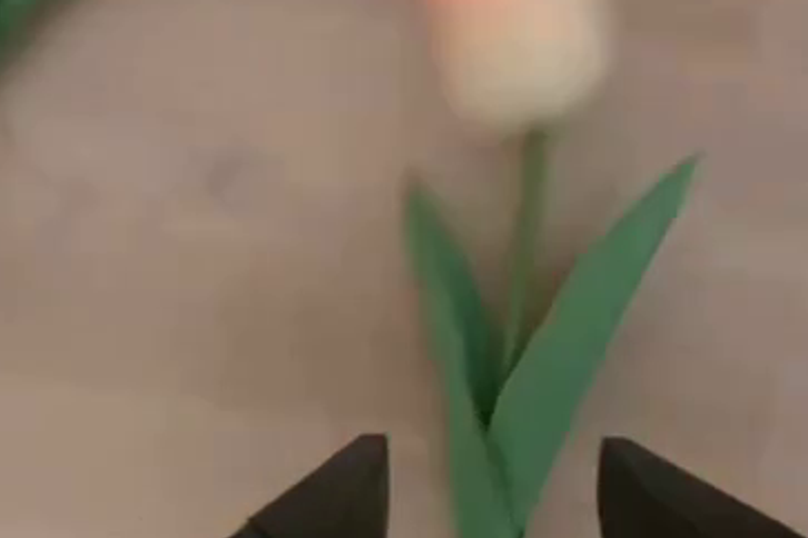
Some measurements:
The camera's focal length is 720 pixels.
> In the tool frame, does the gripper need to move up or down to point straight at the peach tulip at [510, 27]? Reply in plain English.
For pointing at the peach tulip at [510, 27], the required vertical shift in the tool frame is up.
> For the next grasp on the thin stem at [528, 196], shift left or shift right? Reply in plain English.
The side of the gripper that the thin stem at [528, 196] is on is the right.
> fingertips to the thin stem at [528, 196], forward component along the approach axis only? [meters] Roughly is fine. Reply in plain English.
Projected onto the approach axis, the distance from the fingertips to the thin stem at [528, 196] comes to 0.07 meters.
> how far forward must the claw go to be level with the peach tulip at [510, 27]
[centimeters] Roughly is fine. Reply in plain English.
The gripper's remaining advance to be level with the peach tulip at [510, 27] is 7 centimeters.
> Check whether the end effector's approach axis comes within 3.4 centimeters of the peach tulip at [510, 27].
no
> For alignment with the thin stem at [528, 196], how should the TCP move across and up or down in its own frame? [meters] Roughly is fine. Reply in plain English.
To line the gripper up with the thin stem at [528, 196] in its own frame, it should move 0.01 meters to the right and 0.03 meters up.
